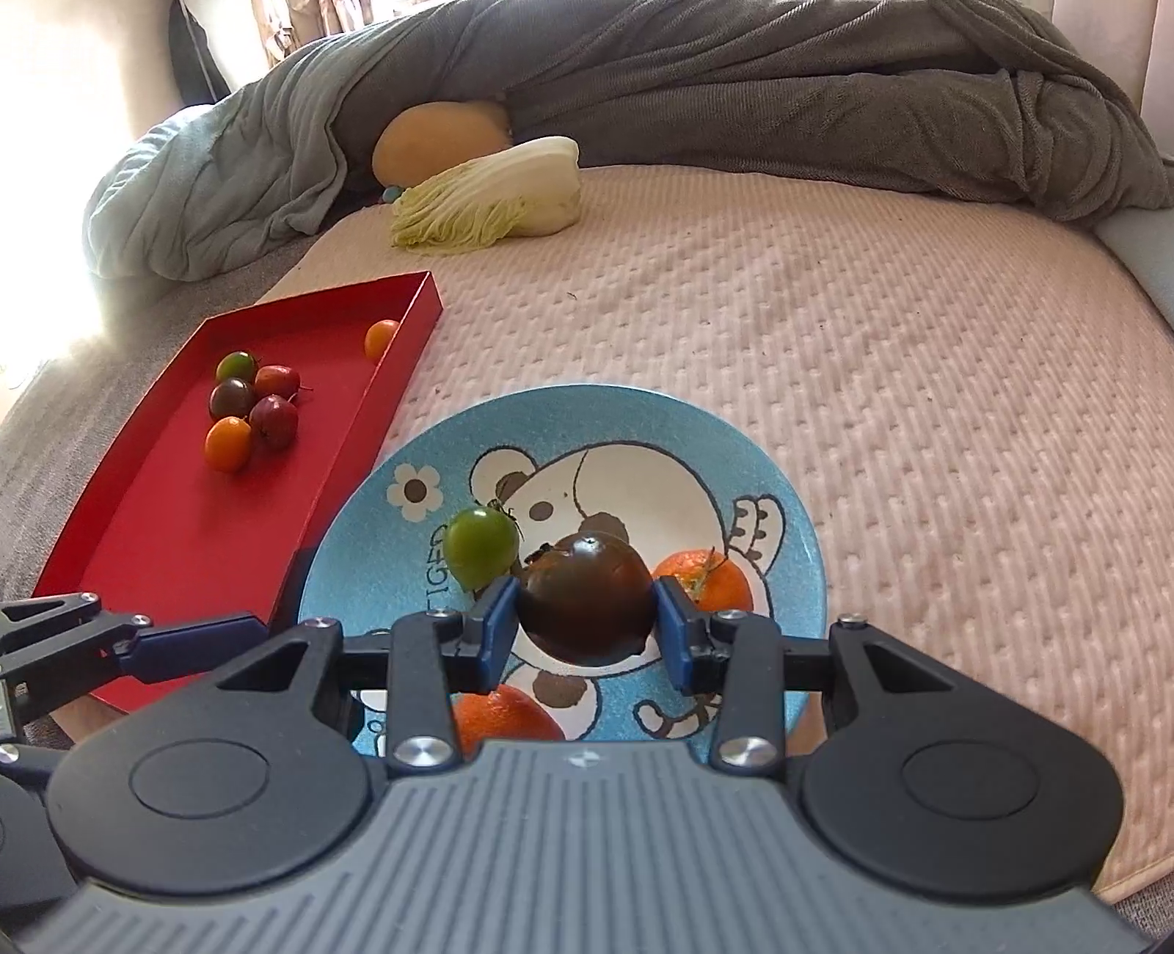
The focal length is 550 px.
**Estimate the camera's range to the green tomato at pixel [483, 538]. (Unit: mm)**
212 mm.

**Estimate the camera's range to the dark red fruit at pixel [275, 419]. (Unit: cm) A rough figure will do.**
30 cm.

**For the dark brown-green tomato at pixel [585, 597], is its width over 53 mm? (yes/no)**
No.

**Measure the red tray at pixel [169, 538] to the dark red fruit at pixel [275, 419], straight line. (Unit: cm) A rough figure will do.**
11 cm.

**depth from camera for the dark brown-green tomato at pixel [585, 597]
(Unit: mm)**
125 mm.

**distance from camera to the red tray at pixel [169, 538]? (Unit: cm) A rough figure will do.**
28 cm.

